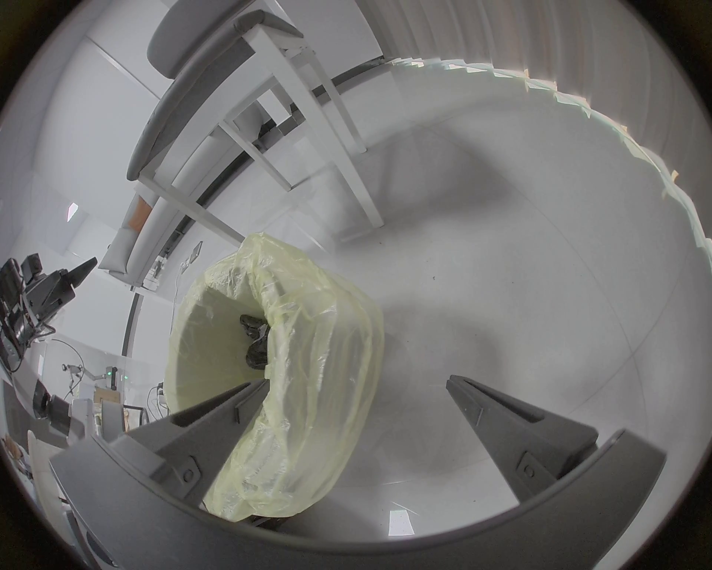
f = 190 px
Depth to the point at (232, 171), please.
Around 1.413 m.
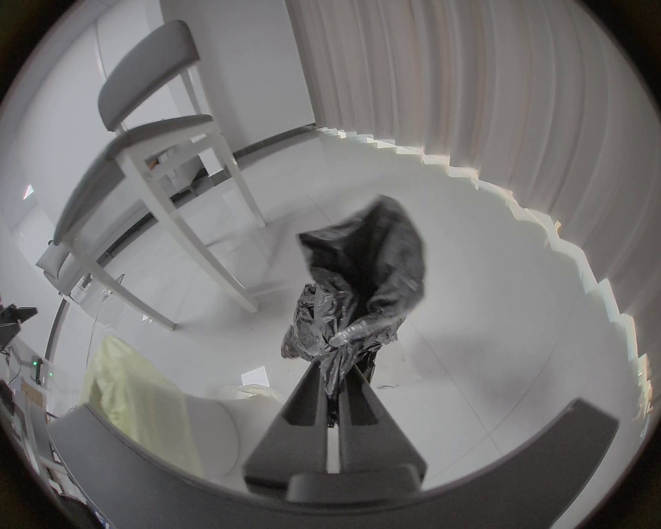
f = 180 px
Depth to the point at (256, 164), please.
Around 1.361 m.
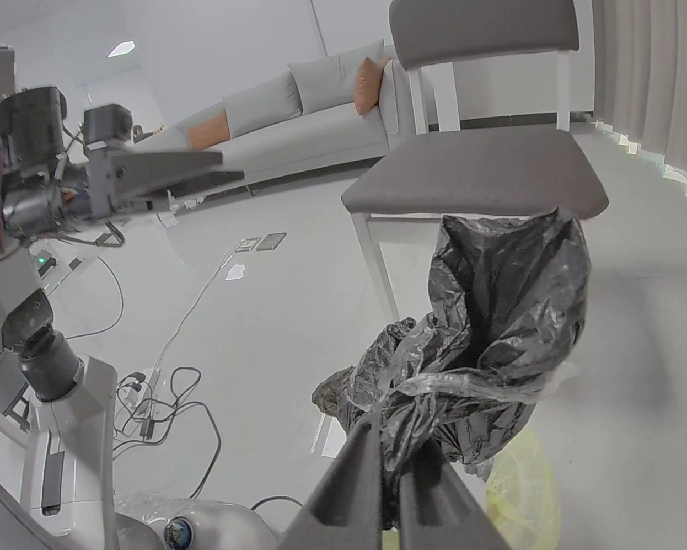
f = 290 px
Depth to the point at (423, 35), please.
Around 0.480 m.
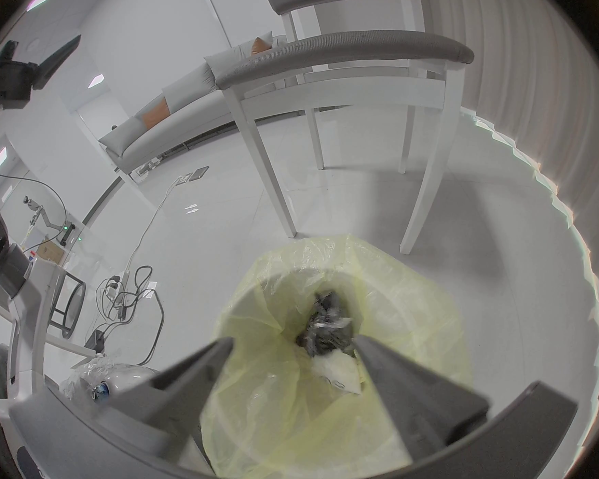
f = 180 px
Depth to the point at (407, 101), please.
Around 0.182 m.
